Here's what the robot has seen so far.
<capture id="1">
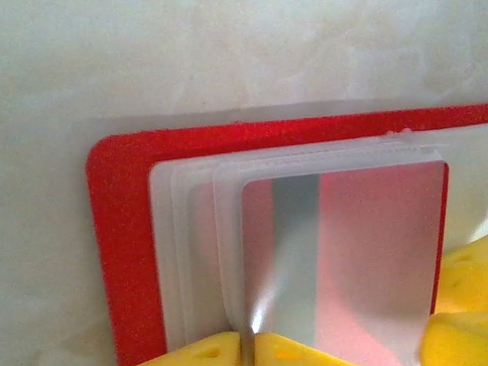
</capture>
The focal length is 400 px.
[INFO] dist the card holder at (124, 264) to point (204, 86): 4 centimetres
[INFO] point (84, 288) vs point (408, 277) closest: point (84, 288)
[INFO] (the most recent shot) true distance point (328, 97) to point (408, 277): 6 centimetres
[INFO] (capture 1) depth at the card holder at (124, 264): 8 centimetres
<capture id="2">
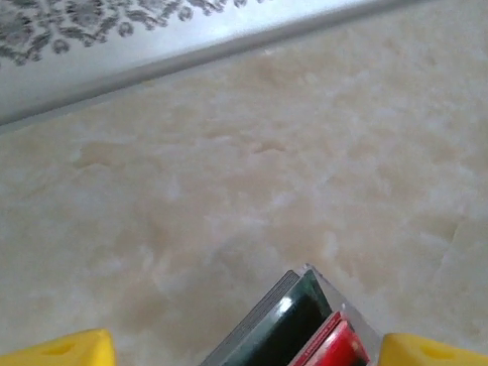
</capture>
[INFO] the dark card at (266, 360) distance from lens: 22 centimetres
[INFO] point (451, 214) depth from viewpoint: 34 centimetres
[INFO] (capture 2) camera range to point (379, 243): 32 centimetres
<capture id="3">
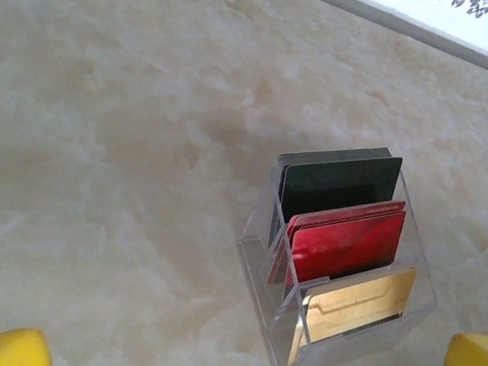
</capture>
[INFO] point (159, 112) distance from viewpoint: 29 centimetres
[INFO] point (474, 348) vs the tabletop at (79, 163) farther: the tabletop at (79, 163)
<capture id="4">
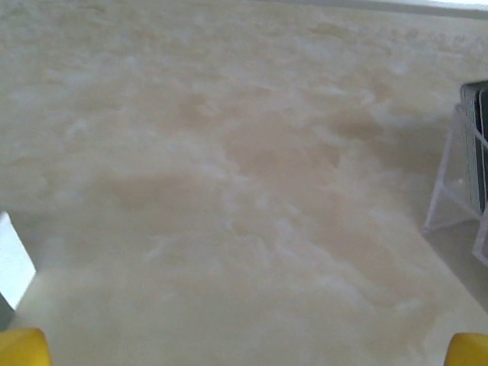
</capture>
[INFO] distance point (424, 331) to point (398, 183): 9 centimetres
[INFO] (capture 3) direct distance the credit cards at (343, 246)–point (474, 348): 16 centimetres
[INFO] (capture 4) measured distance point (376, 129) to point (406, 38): 16 centimetres
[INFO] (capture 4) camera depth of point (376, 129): 27 centimetres
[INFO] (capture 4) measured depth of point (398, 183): 23 centimetres
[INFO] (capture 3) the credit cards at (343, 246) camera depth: 24 centimetres
